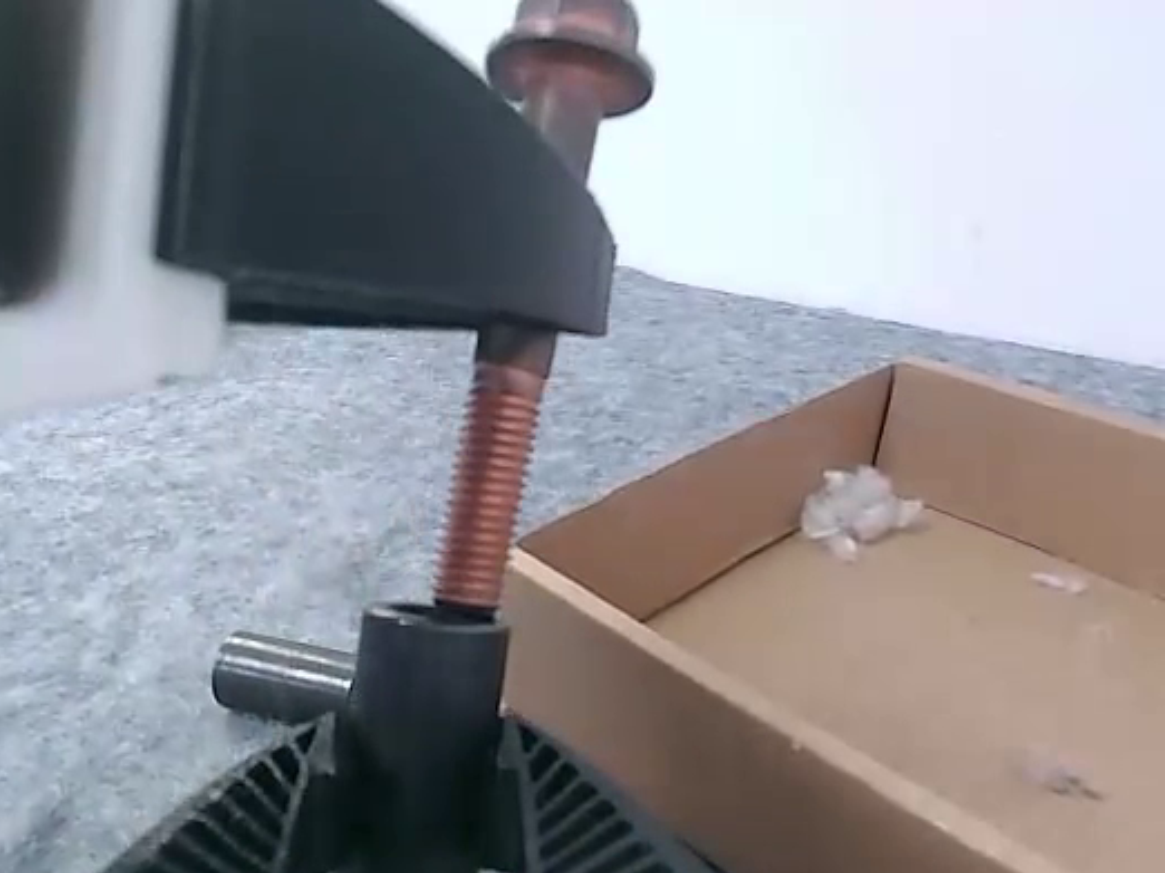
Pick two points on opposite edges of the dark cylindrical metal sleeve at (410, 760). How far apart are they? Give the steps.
Physical size ~ 1.8 cm
Endpoints: (338, 750), (492, 773)
Apparent size = sqrt((492 - 338)**2 + (773 - 750)**2) = 156 px
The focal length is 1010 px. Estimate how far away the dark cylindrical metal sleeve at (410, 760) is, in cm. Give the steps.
Distance from the camera = focal length * physical size / apparent size = 1010 * 1.8 / 156 = 11.7 cm
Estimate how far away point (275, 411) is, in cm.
34.2
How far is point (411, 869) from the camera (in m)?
0.114
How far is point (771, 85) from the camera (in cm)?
37.6
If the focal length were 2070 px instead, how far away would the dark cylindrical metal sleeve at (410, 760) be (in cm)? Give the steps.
Distance from the camera = focal length * physical size / apparent size = 2070 * 1.8 / 156 = 23.9 cm
